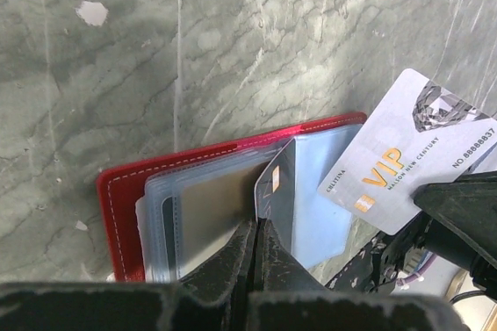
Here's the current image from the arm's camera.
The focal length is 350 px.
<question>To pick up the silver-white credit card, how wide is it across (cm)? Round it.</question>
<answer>5 centimetres</answer>
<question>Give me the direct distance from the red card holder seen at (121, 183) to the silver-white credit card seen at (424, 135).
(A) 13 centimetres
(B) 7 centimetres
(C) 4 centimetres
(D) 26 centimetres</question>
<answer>(A)</answer>
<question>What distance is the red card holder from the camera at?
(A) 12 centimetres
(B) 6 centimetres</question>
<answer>(A)</answer>
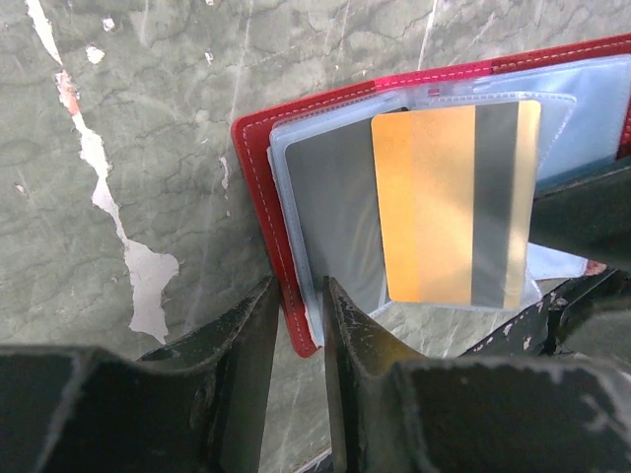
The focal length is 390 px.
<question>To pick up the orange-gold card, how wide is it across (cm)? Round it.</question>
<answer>5 centimetres</answer>
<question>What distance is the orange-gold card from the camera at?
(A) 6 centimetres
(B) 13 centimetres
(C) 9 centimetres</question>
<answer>(B)</answer>
